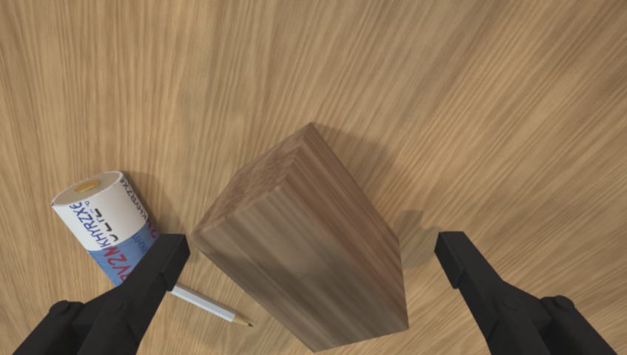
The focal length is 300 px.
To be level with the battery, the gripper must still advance 3 cm.
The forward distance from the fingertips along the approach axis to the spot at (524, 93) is 2 cm.
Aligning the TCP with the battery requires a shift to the left.
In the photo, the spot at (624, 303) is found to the right of the gripper.
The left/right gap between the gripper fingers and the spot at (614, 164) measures 12 cm to the right.
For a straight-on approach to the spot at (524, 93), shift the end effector 8 cm to the right and 5 cm up.
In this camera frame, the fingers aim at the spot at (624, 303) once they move down.
